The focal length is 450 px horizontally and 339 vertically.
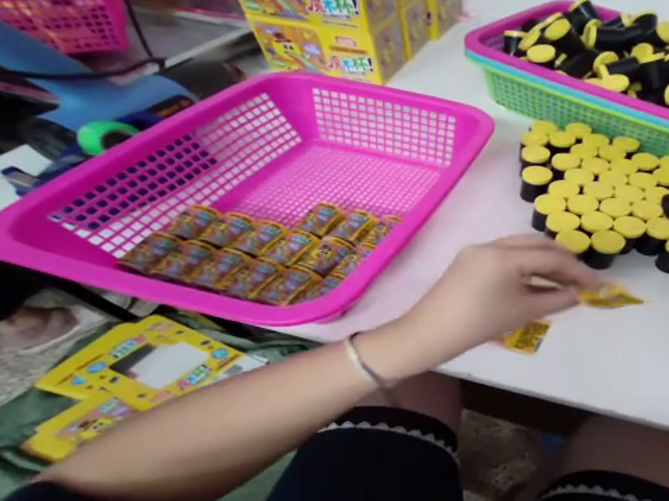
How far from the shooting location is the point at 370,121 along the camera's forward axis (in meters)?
0.54

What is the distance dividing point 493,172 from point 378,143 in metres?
0.14

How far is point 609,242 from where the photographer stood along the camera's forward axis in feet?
1.13

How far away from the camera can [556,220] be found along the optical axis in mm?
378

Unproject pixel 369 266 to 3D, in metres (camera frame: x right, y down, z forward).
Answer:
(0.023, 0.014, 0.323)

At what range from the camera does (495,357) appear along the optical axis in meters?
0.33

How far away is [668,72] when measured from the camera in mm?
409

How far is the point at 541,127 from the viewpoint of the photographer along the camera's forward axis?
484 mm

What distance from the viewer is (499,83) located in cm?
53.9

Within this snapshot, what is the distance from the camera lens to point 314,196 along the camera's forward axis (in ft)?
1.72

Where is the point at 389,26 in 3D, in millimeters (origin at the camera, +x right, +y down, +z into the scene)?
(73, -382, 631)

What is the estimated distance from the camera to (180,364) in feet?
3.14

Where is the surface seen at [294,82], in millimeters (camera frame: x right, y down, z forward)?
(-32, -225, 531)
